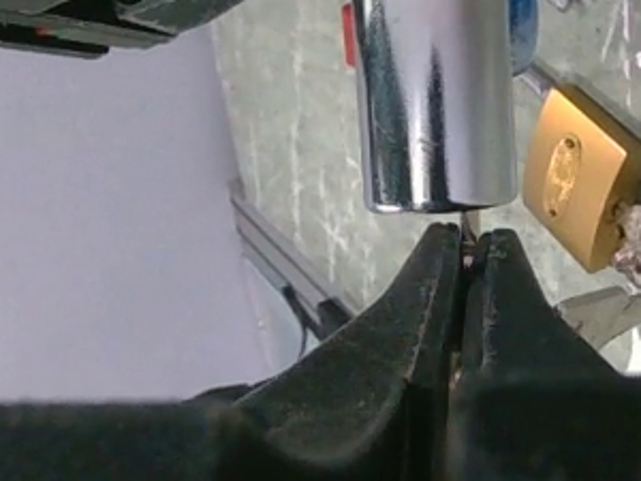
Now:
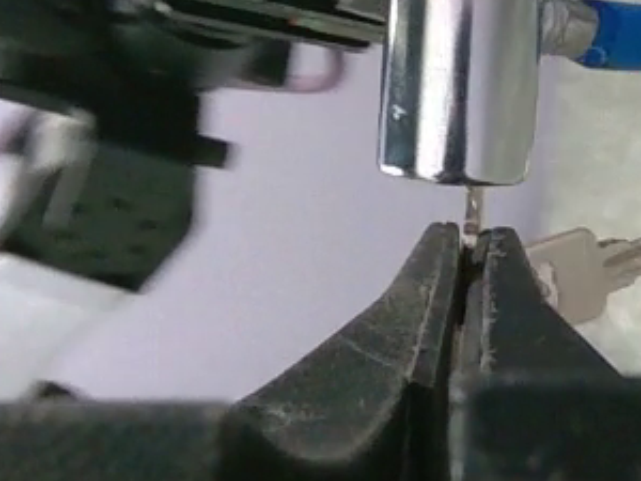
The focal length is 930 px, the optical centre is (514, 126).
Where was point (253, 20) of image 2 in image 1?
moved
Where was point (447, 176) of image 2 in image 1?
moved
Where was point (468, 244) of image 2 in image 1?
on the gripper
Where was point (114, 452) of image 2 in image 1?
on the gripper
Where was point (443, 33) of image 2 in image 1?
moved
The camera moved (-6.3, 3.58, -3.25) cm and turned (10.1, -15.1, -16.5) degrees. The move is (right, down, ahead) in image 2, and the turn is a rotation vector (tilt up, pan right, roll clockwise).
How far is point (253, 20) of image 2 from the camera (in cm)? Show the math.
Match in image 1: it moved, so can't triangulate
Estimated depth ≈ 21.4 cm
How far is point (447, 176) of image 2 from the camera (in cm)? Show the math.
Match in image 1: it moved, so can't triangulate
Estimated depth ≈ 13.3 cm
